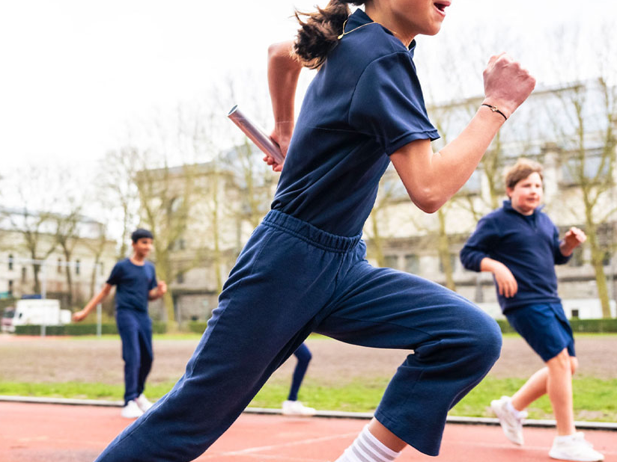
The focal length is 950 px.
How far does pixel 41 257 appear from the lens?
54.0 meters

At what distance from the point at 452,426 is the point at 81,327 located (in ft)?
154

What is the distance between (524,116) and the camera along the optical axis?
5147 centimetres

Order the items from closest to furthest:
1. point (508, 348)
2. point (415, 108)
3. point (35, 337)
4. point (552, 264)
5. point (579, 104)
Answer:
1. point (415, 108)
2. point (552, 264)
3. point (508, 348)
4. point (579, 104)
5. point (35, 337)

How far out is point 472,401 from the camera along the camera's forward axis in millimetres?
11849

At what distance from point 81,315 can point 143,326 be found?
3.41 ft

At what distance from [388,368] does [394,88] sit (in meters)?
15.1

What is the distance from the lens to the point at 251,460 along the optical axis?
6744 millimetres

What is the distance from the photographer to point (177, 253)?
5576cm

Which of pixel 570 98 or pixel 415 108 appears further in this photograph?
pixel 570 98

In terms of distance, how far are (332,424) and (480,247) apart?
288cm

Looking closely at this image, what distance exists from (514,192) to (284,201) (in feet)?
15.7

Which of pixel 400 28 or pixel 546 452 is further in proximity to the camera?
pixel 546 452

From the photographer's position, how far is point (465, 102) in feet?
130

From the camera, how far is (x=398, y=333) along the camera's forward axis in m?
2.78

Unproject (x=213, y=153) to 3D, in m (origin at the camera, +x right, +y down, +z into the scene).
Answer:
(-4.81, -3.91, 47.57)

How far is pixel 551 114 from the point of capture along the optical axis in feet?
149

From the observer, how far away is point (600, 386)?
13.1m

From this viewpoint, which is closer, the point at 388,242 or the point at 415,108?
the point at 415,108

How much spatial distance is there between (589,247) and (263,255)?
49.0m

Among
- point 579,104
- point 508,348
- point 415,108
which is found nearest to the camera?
point 415,108

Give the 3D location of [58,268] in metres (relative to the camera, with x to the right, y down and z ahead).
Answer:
(-14.72, 2.22, 54.54)

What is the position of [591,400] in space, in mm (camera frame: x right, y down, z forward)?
(3213, 1943, 11139)
